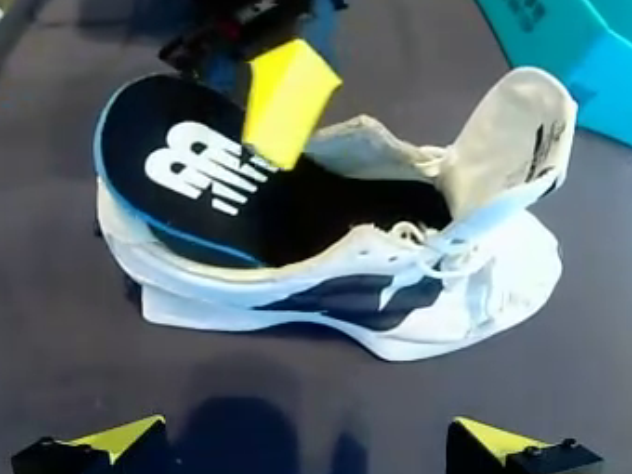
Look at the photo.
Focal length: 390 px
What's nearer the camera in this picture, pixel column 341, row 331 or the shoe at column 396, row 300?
shoe at column 396, row 300
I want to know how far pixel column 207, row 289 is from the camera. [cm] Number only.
16.9
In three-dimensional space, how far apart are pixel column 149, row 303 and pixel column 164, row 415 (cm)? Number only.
6.9
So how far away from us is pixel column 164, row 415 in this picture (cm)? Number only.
20.7
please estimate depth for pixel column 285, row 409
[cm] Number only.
22.1
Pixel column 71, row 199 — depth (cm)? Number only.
25.0
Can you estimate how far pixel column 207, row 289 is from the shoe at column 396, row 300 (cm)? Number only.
9.5
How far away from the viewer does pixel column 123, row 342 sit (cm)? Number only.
22.0
